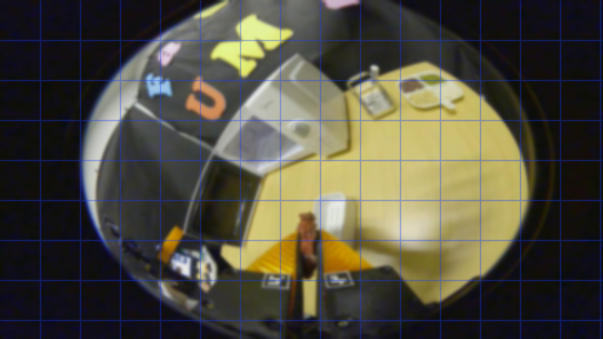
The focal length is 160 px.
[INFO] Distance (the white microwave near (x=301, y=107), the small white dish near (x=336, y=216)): 24.4 cm
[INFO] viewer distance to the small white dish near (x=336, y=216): 28.1 cm
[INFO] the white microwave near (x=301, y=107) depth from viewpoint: 24.5 cm
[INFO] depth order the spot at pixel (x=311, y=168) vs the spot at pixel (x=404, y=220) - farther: the spot at pixel (x=311, y=168)
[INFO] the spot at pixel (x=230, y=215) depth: 49.5 cm
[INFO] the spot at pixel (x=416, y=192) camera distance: 19.7 cm
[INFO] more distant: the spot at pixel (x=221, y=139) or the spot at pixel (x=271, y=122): the spot at pixel (x=221, y=139)
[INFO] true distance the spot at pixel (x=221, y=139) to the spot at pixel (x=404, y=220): 51.9 cm
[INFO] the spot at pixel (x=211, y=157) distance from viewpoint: 48.3 cm
